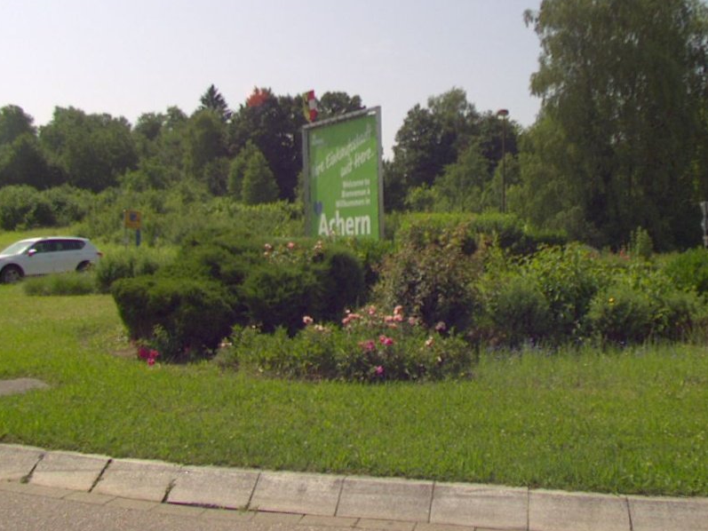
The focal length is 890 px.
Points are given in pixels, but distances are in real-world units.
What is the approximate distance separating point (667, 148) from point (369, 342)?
150ft

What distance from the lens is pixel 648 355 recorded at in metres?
8.63

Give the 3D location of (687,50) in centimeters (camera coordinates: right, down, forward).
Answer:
(1994, -1258, 5338)

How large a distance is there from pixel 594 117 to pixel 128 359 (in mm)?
46075

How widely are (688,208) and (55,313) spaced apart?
45.6m

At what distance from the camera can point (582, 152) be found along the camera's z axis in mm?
49798

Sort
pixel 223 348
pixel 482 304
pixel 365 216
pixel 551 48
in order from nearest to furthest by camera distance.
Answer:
pixel 223 348, pixel 482 304, pixel 365 216, pixel 551 48

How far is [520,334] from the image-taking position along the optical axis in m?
9.41

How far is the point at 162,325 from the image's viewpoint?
9213 millimetres

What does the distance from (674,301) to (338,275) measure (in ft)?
12.3

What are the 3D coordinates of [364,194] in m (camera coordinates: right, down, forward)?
(0.19, -1.25, 16.12)

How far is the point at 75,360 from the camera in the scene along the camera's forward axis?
9.03 metres

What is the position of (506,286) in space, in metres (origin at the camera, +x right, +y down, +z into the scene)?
(1.63, 0.21, 9.64)

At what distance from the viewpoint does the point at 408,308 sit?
30.5ft

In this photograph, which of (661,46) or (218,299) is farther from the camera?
(661,46)

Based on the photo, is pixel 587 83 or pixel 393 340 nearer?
pixel 393 340

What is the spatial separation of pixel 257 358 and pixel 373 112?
27.2 feet

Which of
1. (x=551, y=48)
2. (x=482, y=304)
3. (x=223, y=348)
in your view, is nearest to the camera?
(x=223, y=348)

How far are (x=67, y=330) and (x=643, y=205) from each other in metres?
44.2

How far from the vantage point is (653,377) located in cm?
825

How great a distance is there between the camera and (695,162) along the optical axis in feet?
172

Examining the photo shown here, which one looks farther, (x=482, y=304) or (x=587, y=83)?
(x=587, y=83)

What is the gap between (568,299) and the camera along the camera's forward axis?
9.87m
